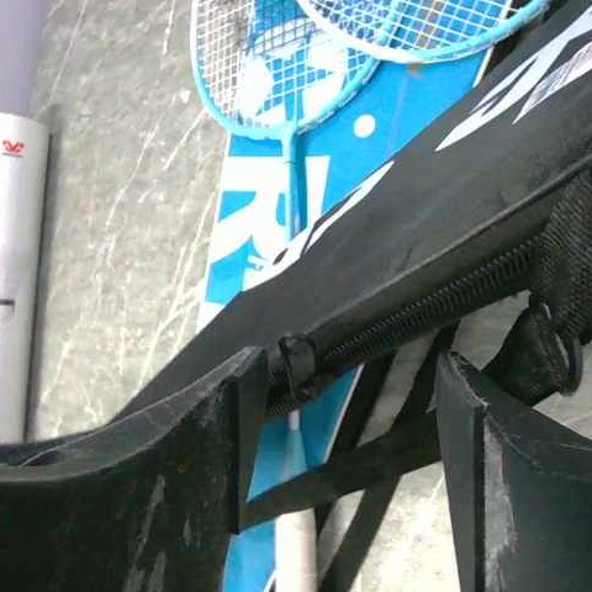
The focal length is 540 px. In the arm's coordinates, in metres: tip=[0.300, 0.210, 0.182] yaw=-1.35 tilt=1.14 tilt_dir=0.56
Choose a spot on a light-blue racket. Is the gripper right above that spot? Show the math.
Light-blue racket: pixel (448, 30)
Going straight down, the gripper lands at: (351, 360)
Offset right in the picture ≈ -0.042 m (measured parallel to the ground, though from here the point appears right of the landing spot)
Offset up in the picture ≈ 0.205 m
Picture right, in the arm's axes = (cos(yaw), sin(yaw)) = (cos(-1.35), sin(-1.35)) = (0.219, -0.976)
Picture up, in the arm's axes = (-sin(yaw), cos(yaw)) = (0.976, 0.219)
Move = offset right × picture right + offset up × picture up = -0.042 × (0.219, -0.976) + 0.205 × (0.976, 0.219) = (0.191, 0.086) m
Target = tip + move = (0.300, 0.210) + (0.191, 0.086) = (0.491, 0.296) m
Distance to move = √(0.191² + 0.086²) = 0.209 m
Lined up (within 0.02 m)? 0.209 ≥ 0.02, so no
